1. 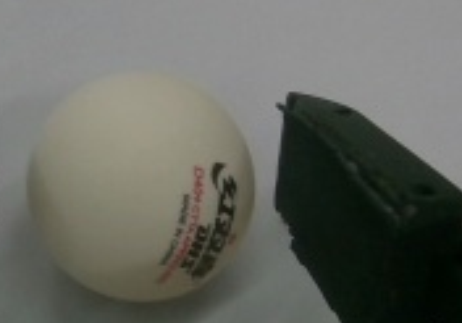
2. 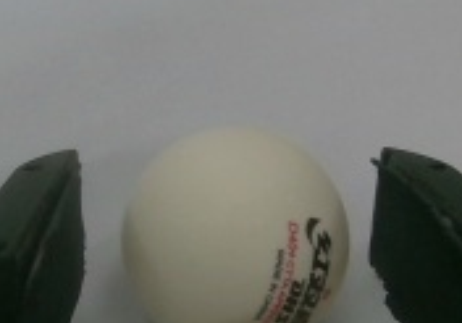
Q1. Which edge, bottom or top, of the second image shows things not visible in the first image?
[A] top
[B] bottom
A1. [A]

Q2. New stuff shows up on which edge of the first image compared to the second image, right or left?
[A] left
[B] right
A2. [B]

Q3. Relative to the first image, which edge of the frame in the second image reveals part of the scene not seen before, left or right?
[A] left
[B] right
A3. [A]

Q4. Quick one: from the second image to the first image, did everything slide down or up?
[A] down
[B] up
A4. [B]

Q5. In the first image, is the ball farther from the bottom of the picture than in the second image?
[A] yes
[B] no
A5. [A]

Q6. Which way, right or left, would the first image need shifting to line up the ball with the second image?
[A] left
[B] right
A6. [B]

